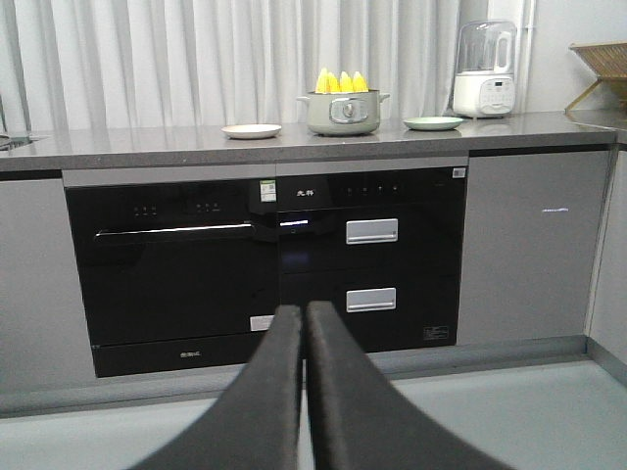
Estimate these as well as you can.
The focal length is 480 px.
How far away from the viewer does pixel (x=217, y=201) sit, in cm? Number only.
141.9
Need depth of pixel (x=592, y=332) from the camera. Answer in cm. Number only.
171.1
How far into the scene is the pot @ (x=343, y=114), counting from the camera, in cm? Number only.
162.2
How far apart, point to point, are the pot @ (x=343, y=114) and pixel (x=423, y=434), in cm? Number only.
160.2
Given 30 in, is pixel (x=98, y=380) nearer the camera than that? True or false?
false
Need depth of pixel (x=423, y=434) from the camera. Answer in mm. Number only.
68
